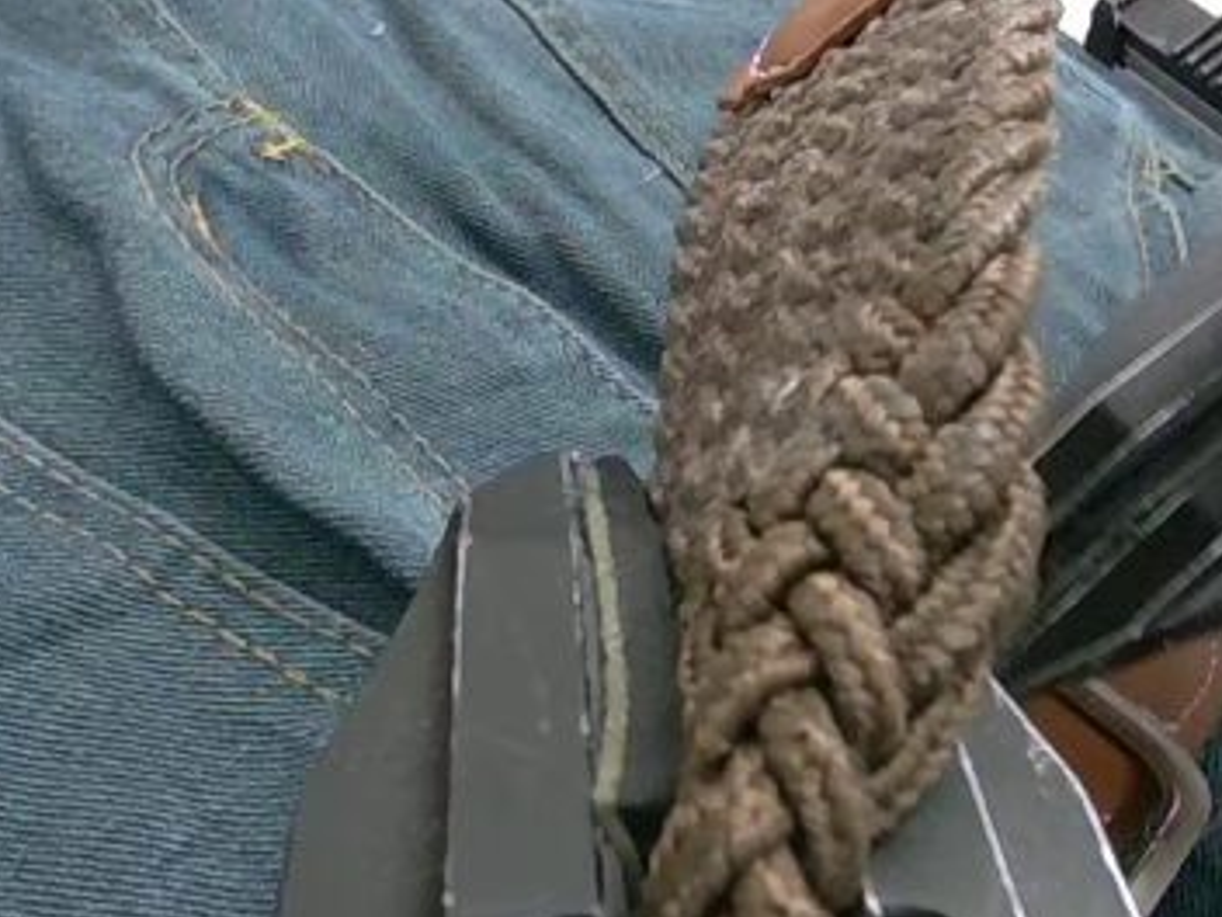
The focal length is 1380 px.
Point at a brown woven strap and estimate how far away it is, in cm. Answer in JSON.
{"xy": [848, 383], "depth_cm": 6.5}
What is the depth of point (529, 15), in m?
0.319
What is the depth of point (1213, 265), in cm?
16.5
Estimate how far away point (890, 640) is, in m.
0.060
